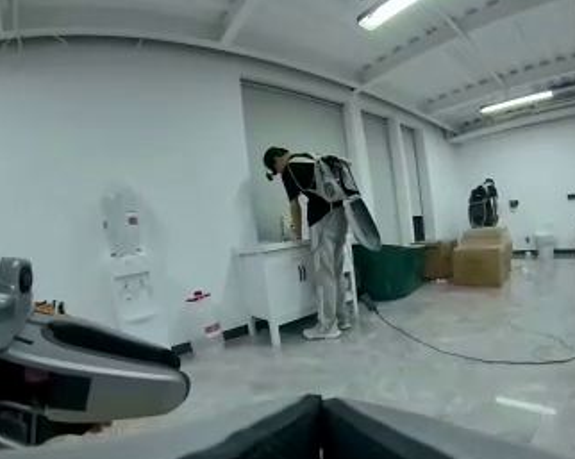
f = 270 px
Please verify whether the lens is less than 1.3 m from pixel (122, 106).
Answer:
no
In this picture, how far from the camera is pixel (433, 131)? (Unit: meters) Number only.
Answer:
4.82
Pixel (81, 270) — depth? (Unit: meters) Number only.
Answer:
1.81
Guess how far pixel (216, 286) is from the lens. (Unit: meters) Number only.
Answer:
2.35
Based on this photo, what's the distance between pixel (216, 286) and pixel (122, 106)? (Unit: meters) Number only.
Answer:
1.75
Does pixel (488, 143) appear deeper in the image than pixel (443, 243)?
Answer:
yes
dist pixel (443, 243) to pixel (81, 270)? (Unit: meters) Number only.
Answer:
4.01
